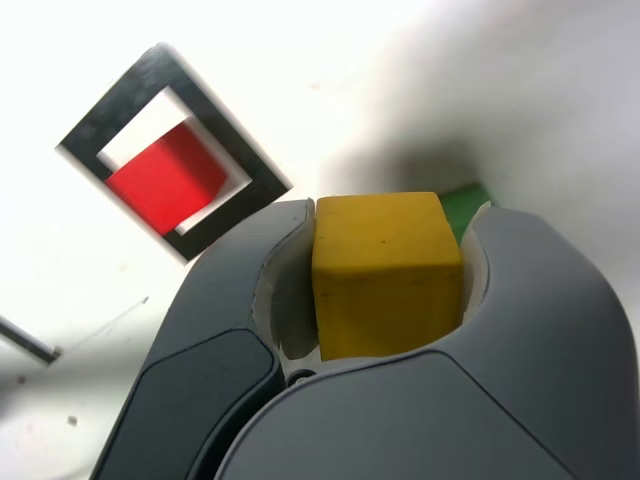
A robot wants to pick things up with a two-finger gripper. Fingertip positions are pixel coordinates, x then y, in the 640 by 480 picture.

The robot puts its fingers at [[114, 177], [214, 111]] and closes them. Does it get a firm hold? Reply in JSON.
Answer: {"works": true}

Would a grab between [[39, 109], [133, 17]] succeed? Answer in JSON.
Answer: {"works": false, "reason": "misses"}

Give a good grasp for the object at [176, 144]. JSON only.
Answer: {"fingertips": [[165, 110], [234, 192]]}

